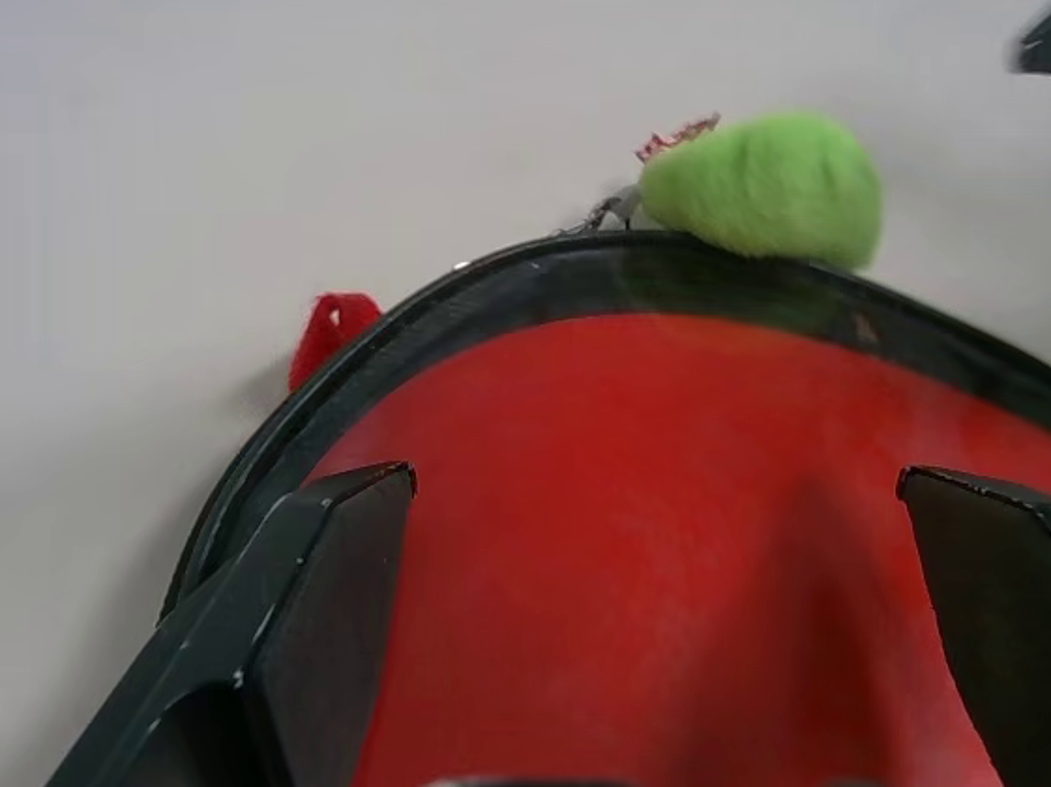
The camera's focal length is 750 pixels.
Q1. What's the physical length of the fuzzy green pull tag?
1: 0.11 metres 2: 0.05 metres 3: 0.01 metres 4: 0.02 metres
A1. 2

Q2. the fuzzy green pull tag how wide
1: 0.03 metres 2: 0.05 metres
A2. 1

